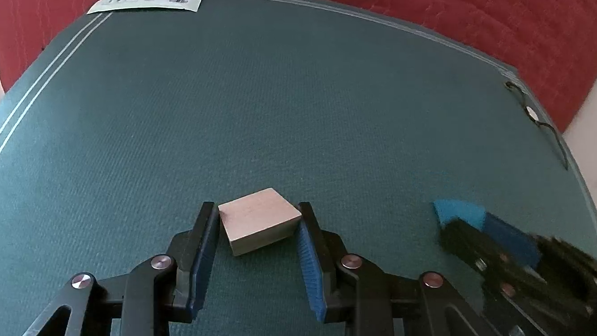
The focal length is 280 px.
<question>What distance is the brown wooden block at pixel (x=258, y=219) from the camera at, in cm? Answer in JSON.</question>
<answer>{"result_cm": 11.2}</answer>
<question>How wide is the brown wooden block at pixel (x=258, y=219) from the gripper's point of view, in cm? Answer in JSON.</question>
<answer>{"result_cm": 3.1}</answer>
